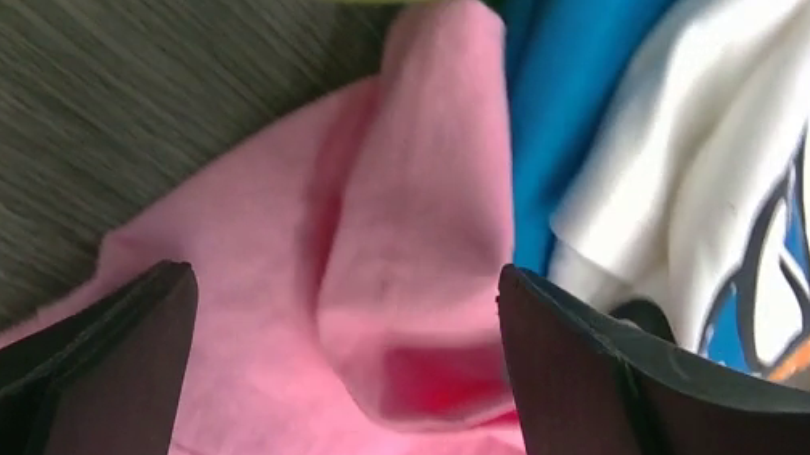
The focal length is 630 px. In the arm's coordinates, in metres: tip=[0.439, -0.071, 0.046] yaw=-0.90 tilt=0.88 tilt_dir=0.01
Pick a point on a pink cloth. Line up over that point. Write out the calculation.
Pink cloth: at (349, 452)
Spot straight below the gripper: (284, 252)
Offset right in the picture ≈ 0.024 m
Offset up in the picture ≈ -0.073 m
Picture right, in the arm's axes = (cos(yaw), sin(yaw)) = (cos(-0.90), sin(-0.90)) = (0.622, -0.783)
Picture up, in the arm's axes = (-sin(yaw), cos(yaw)) = (0.783, 0.622)
Move = offset right * picture right + offset up * picture up = 0.024 * (0.622, -0.783) + (-0.073) * (0.783, 0.622) = (-0.042, -0.064) m
Target = tip + move = (0.439, -0.071) + (-0.042, -0.064) = (0.397, -0.135) m
Length of the move = sqrt((-0.042)^2 + (-0.064)^2) = 0.077 m
Lined up already (within 0.02 m)? 0.077 >= 0.02, so no
